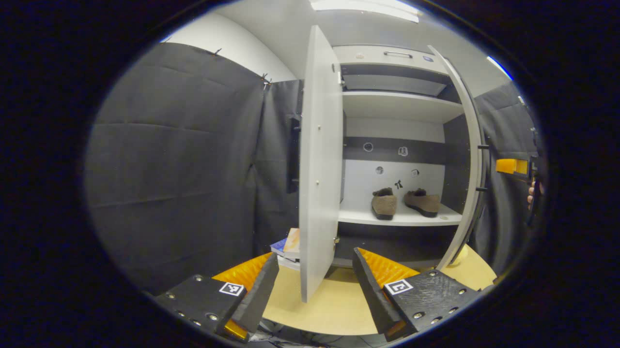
The spot at pixel (291, 277) appears at a camera distance of 623 mm.
For the shoe cabinet at pixel (395, 103) versus the spot at pixel (413, 141), the deeper object is the spot at pixel (413, 141).
Measured in 3D, the distance from the shoe cabinet at pixel (395, 103) to the spot at pixel (413, 141) is 268 mm.
As far as I can tell, the spot at pixel (337, 252) is 658 mm from the camera.
The distance from the spot at pixel (291, 277) to the spot at pixel (335, 275) is 226 mm.
The range from the camera to the spot at pixel (335, 275) is 600 mm.
Between the spot at pixel (246, 196) and the spot at pixel (326, 291), the one closer to the camera is the spot at pixel (326, 291).
